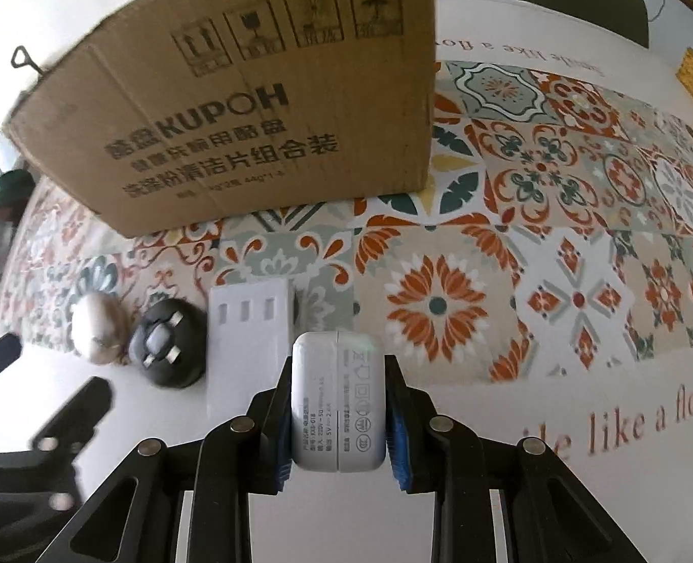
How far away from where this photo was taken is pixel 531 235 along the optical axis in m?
0.167

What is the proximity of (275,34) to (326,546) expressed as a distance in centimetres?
23.3

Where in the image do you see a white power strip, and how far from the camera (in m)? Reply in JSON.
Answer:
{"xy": [248, 327], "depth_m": 0.154}

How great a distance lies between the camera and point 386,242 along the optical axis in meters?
0.179

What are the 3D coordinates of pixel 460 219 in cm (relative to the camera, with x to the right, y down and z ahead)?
(6.9, -3.8, 17.8)

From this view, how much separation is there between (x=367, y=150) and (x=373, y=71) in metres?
0.048

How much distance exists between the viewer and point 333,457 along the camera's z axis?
0.252 feet

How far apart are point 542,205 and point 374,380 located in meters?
0.168

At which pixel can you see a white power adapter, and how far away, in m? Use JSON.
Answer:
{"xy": [336, 399], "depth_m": 0.083}

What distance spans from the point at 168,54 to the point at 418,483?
0.526 feet

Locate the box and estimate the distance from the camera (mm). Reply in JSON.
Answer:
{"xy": [243, 105], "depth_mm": 114}

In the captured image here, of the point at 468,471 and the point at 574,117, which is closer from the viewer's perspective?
the point at 468,471

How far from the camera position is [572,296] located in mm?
150

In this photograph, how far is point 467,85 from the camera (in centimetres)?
22.3

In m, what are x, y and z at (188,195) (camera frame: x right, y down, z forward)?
(-0.096, -0.053, 0.168)

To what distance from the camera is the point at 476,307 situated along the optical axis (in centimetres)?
15.8

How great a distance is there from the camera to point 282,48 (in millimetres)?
90

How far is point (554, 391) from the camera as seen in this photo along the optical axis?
134 mm

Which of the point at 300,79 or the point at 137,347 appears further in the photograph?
the point at 137,347

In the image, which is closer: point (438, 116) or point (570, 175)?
point (570, 175)

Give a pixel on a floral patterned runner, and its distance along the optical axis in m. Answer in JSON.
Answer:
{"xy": [564, 242], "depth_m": 0.162}
